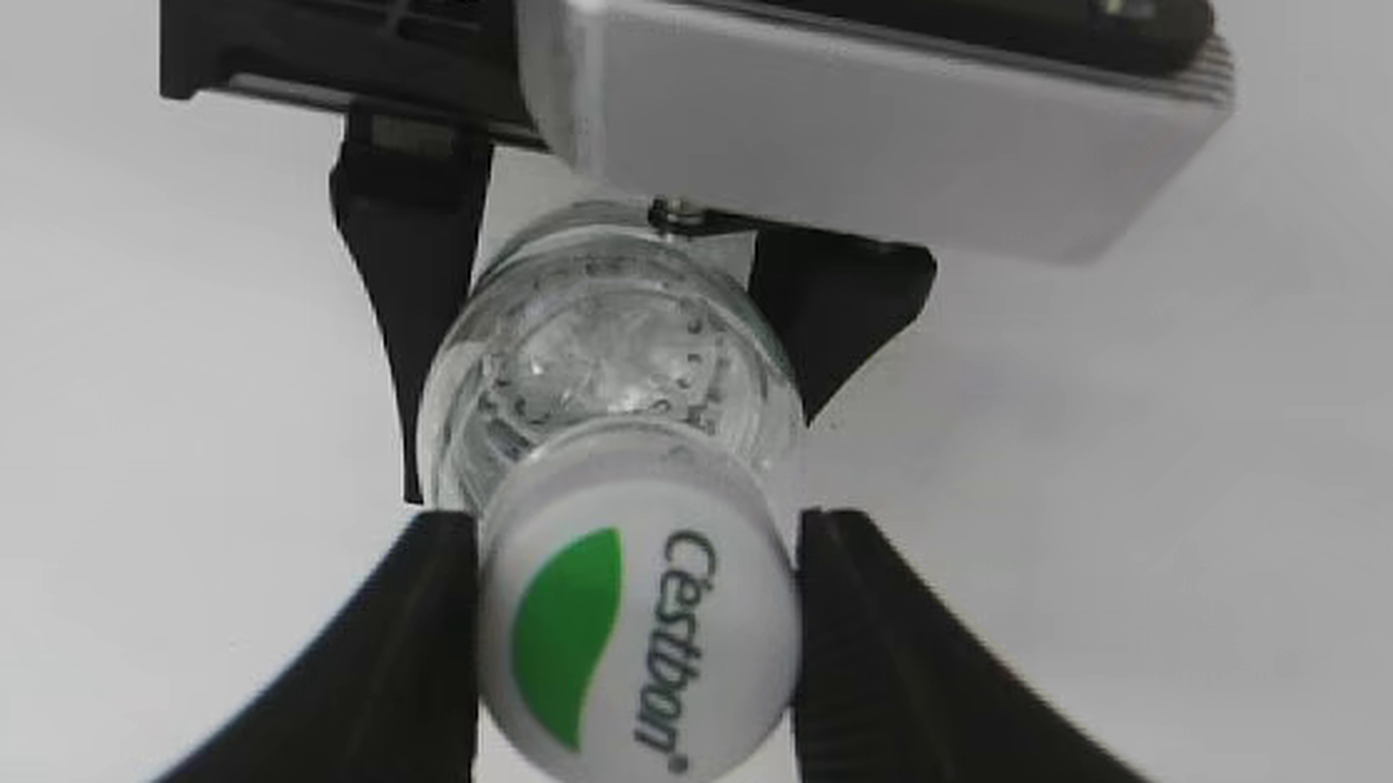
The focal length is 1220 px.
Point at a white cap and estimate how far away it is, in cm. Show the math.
Location: (639, 642)
Edge pixels: (482, 608), (798, 608)
Size in pixels = 798 − 482 = 316 px
Real size ≈ 2.9 cm
Depth = focal length × real size ÷ size in pixels = 1220 × 2.9 ÷ 316 = 11.2 cm
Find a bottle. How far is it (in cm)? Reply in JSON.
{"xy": [611, 437], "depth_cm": 12.0}
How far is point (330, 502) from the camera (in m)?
0.286
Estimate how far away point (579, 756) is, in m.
0.113
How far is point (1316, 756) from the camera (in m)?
0.311
